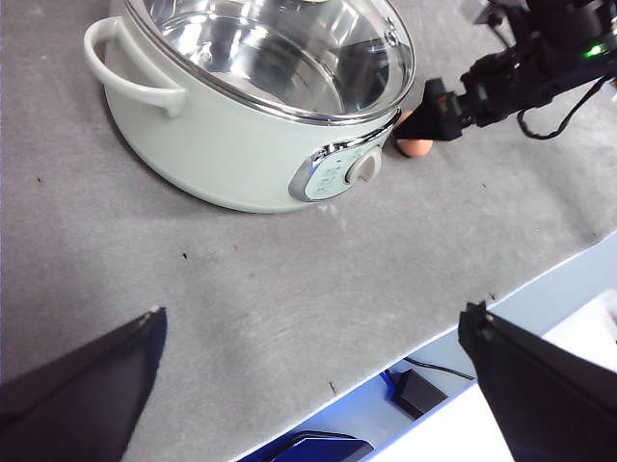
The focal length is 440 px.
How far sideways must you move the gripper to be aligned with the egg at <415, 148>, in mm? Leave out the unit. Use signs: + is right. 119
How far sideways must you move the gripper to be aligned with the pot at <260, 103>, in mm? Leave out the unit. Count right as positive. -35
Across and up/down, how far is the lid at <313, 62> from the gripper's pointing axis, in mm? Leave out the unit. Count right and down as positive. -2, -78
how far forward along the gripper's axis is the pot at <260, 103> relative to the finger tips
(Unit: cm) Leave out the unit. 17.5
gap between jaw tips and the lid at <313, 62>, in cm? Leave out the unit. 39.1
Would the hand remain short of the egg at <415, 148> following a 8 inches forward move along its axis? yep
